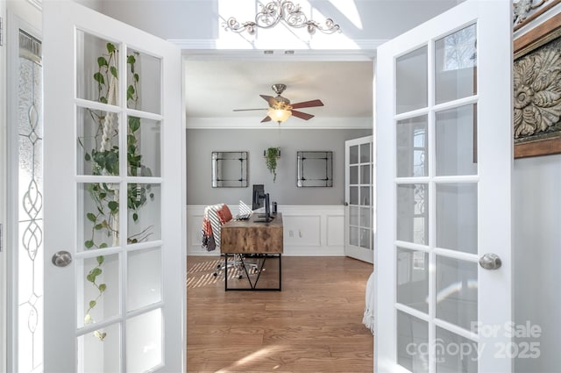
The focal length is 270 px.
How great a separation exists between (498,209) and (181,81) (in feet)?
5.37

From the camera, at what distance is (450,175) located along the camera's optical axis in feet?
4.10

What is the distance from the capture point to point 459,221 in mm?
1219

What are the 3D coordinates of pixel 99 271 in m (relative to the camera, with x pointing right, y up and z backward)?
(-0.87, -0.41, -1.31)

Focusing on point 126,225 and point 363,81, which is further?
point 363,81

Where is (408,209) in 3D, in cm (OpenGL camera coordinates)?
(66, -12, -140)

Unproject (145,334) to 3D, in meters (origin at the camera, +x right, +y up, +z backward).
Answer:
(-0.71, -0.78, -1.43)

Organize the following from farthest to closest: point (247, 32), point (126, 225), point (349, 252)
point (349, 252) > point (247, 32) > point (126, 225)

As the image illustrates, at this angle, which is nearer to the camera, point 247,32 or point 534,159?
point 534,159

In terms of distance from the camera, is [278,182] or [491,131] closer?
[491,131]

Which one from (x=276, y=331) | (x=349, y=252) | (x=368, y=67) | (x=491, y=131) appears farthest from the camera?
(x=349, y=252)

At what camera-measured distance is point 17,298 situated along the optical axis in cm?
116

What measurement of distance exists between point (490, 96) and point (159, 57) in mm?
1551

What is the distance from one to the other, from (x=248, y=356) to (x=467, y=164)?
72.5 inches

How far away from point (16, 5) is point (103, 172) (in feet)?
2.50

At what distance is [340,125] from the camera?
5.03 m

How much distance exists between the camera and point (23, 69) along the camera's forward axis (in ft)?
4.01

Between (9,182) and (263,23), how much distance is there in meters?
1.46

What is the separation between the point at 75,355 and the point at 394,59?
6.81 feet

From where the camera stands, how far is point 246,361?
1.90 m

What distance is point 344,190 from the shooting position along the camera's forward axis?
5051 mm

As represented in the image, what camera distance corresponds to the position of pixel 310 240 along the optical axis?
16.2 ft

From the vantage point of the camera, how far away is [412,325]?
1.38 meters
